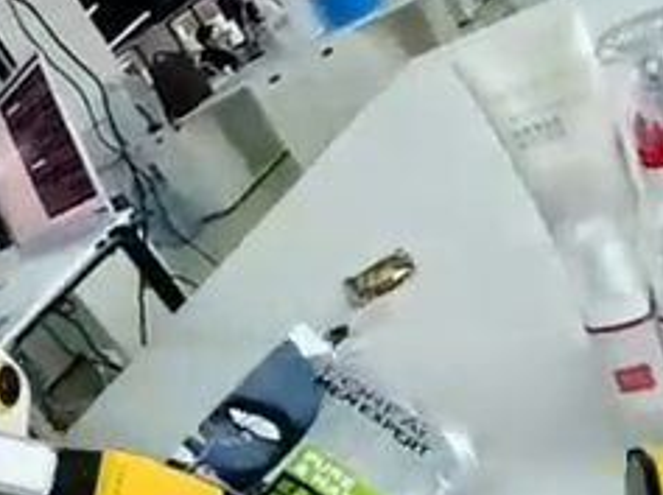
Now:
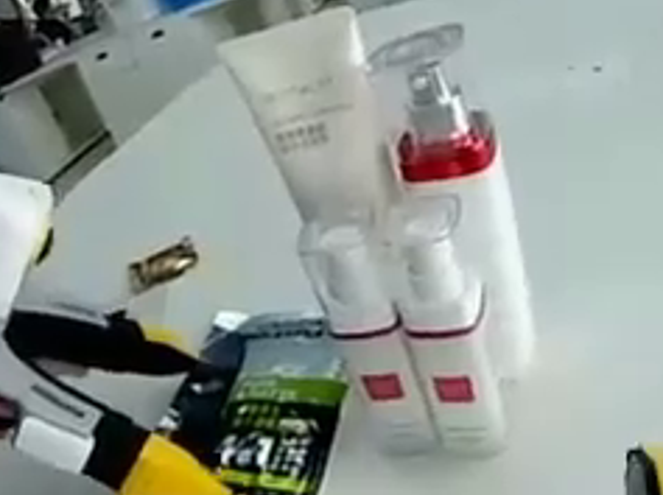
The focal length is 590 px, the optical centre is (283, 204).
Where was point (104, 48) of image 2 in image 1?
[275, 71]
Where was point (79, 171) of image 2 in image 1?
[268, 194]
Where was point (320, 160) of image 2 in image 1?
[558, 155]
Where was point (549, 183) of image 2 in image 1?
out of view
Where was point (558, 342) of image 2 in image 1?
out of view
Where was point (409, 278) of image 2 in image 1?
out of view
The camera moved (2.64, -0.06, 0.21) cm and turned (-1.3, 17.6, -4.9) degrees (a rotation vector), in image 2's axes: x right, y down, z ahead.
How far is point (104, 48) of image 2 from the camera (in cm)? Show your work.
In image 1: (275, 71)
Lens distortion: too large to triangulate
Depth ~ 295.2 cm
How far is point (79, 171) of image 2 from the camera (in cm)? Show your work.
In image 1: (268, 194)
Lens distortion: too large to triangulate
Depth ~ 355.5 cm
